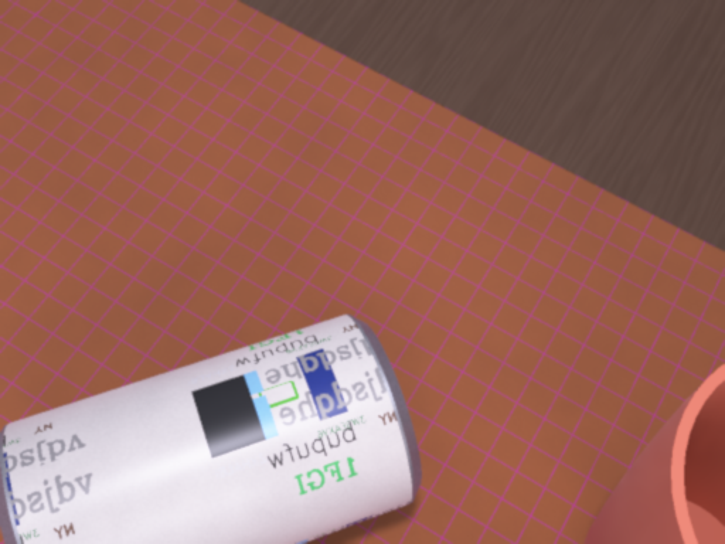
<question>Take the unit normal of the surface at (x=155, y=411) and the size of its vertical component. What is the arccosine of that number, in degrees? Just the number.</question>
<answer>23</answer>
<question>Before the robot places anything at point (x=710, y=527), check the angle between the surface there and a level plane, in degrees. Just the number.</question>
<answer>0</answer>
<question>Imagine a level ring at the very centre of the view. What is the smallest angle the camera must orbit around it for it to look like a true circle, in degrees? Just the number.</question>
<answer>26</answer>
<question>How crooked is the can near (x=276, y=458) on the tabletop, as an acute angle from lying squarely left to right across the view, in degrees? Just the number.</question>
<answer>21</answer>
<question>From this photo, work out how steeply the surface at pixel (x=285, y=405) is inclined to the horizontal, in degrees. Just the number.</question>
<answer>0</answer>
